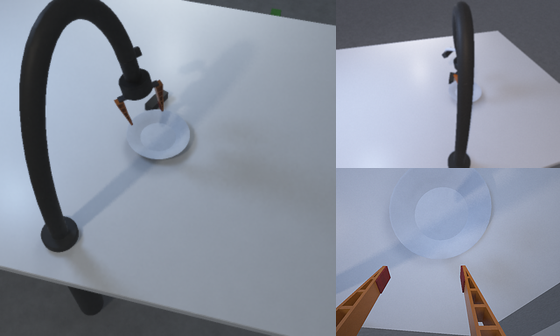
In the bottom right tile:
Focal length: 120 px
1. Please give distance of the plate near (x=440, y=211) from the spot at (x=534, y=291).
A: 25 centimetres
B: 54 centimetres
B
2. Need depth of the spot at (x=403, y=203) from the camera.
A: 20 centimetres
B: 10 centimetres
A
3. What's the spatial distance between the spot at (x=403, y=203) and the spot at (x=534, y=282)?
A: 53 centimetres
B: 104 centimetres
A
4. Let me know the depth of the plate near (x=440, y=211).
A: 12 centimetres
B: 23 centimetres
B
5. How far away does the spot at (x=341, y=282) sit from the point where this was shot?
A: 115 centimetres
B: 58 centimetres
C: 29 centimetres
C
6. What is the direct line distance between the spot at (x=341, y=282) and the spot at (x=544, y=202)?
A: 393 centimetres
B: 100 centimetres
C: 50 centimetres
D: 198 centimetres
C
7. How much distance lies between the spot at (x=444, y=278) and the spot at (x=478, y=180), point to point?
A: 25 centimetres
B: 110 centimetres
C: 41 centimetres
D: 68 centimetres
A
